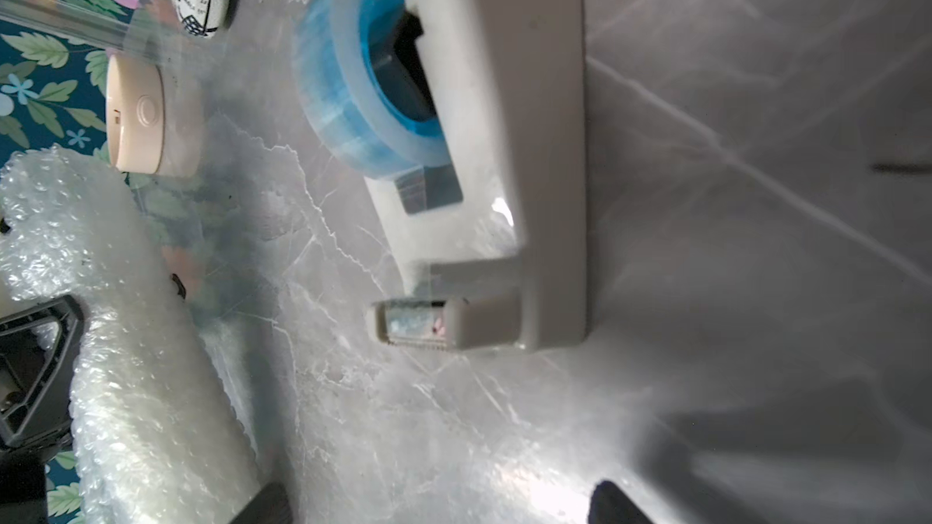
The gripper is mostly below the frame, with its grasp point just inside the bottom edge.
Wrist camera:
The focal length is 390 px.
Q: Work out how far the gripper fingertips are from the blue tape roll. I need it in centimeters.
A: 8.0
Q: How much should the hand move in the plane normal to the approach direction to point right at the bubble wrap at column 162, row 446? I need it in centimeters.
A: left 13.8, then down 7.5
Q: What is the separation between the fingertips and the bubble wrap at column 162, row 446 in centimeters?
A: 17.8
